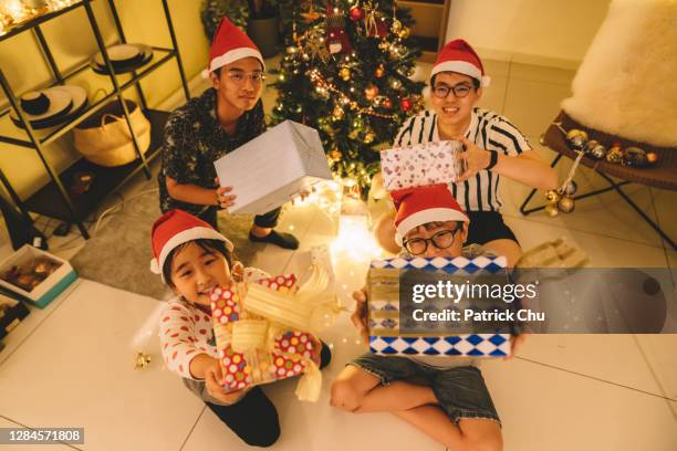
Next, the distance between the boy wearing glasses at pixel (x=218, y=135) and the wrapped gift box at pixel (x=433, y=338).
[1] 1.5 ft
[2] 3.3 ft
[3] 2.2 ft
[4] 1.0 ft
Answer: 2
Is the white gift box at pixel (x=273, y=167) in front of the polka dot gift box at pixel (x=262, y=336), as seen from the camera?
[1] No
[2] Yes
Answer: 1
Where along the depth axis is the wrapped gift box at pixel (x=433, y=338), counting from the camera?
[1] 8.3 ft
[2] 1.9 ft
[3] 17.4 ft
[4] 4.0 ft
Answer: 4
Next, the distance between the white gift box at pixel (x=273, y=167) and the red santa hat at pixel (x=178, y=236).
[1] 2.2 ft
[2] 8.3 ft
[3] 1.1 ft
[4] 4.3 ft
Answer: 3
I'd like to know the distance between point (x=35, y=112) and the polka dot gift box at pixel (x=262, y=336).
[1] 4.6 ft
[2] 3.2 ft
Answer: 1
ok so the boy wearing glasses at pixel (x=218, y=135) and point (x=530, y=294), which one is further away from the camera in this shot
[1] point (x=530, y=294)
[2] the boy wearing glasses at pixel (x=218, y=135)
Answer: 2
